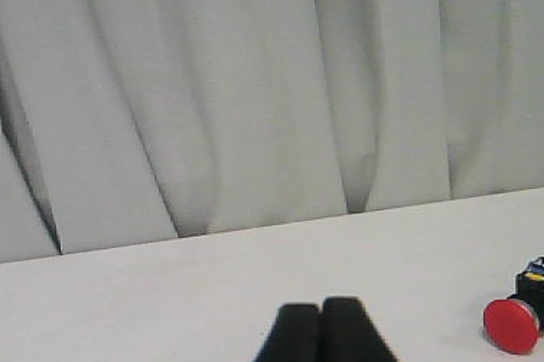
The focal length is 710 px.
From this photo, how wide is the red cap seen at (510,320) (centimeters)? 3.3
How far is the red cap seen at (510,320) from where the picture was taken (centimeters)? 44.0
